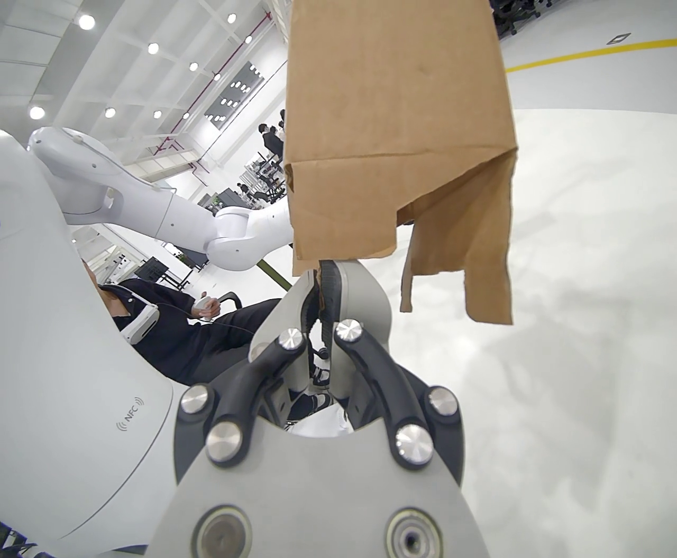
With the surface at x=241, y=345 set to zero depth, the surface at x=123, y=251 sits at 4094 millimetres.
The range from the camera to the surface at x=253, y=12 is 4981 millimetres.
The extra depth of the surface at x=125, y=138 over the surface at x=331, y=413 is 4793 millimetres.
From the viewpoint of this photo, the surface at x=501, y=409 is 233 millimetres away.
